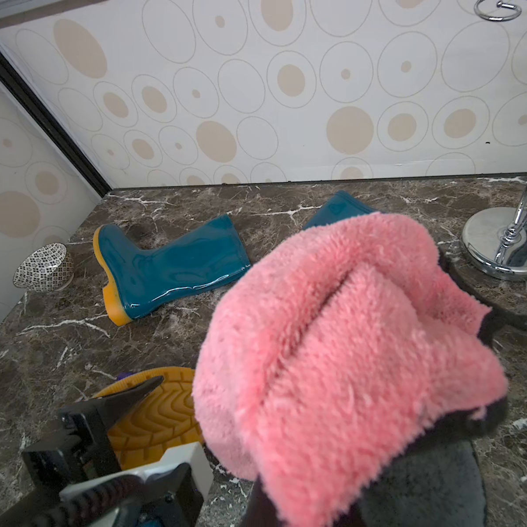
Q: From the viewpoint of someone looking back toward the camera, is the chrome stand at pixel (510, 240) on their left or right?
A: Left
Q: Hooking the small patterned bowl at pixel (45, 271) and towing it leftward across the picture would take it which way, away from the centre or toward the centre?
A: Away from the centre
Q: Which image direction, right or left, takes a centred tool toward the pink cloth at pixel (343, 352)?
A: Right
